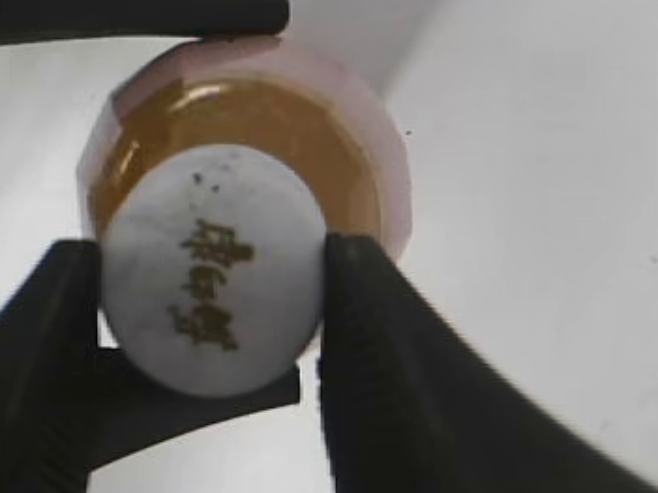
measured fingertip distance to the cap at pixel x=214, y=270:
9 mm.
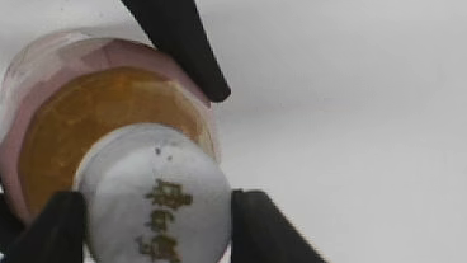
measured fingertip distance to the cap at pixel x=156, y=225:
6 mm.
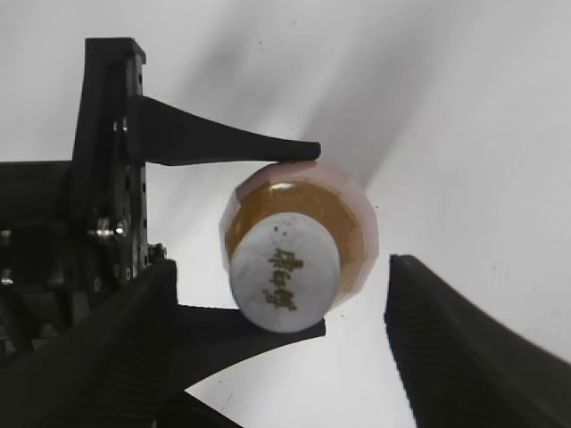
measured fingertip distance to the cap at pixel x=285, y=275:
8 mm.
